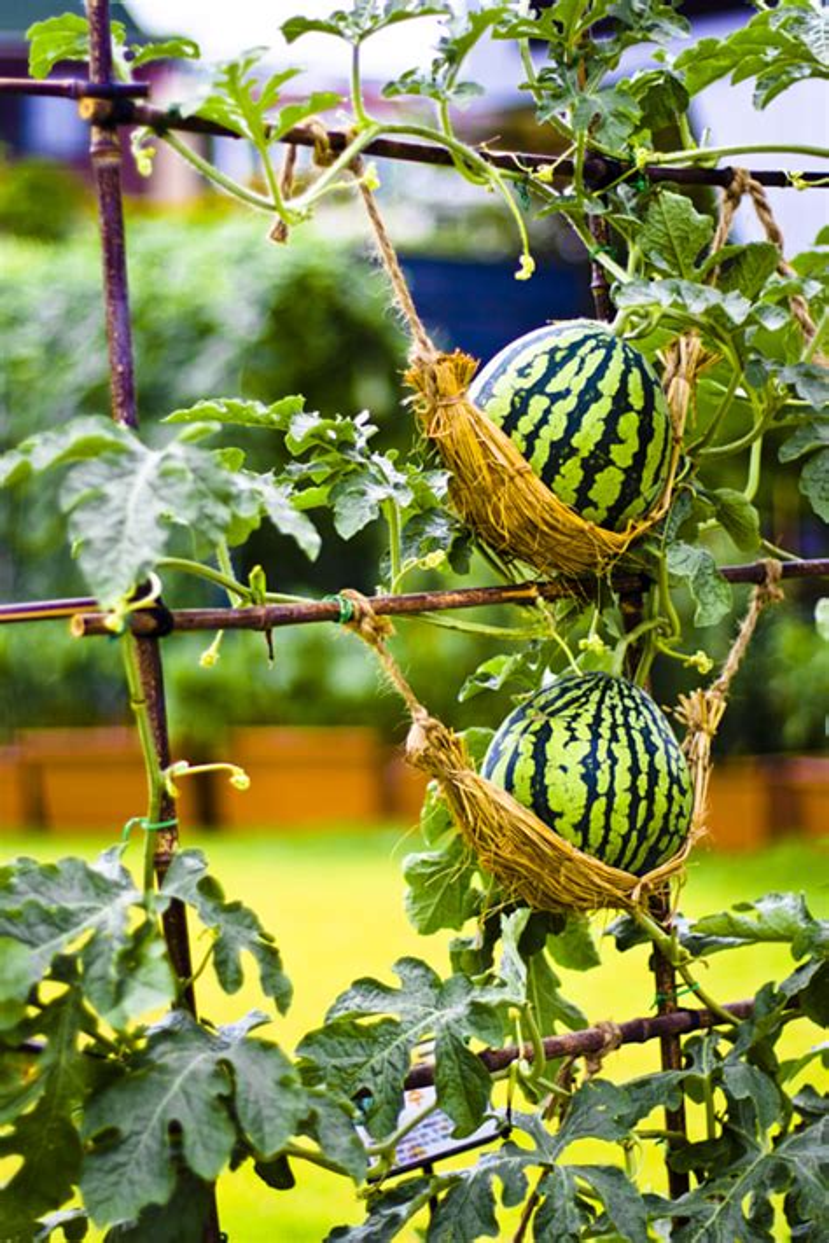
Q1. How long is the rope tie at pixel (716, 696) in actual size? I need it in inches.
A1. Around 10.7 inches

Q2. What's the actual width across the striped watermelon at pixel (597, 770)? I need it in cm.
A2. Around 19.1 centimeters

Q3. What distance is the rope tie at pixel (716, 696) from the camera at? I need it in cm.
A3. Around 239.9 centimeters

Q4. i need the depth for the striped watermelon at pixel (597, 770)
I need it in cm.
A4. Around 220.7 centimeters

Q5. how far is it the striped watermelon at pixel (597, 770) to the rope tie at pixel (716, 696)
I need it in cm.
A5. Around 23.9 centimeters

